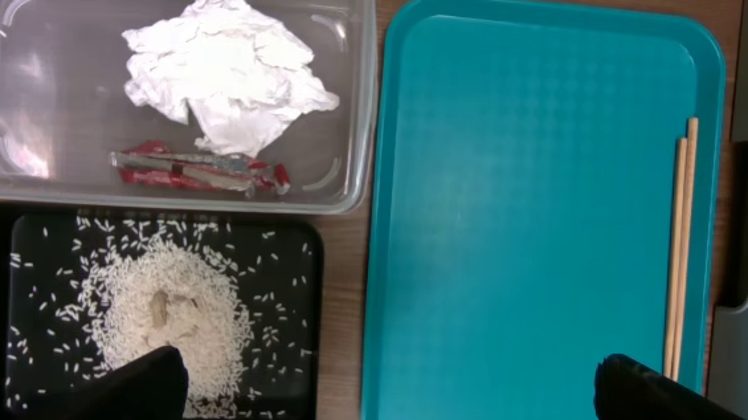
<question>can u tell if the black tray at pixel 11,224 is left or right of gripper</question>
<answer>Left, as far as I can tell.</answer>
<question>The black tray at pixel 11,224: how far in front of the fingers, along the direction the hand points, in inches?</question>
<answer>Something like 9.4in.</answer>
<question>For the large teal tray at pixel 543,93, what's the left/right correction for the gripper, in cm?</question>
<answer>About 13.4cm to the right, I think.</answer>
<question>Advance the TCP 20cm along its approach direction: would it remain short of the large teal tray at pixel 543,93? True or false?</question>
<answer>true</answer>
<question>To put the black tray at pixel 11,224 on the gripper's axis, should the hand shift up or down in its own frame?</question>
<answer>It's down.</answer>
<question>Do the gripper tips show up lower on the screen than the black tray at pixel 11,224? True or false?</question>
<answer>True.</answer>
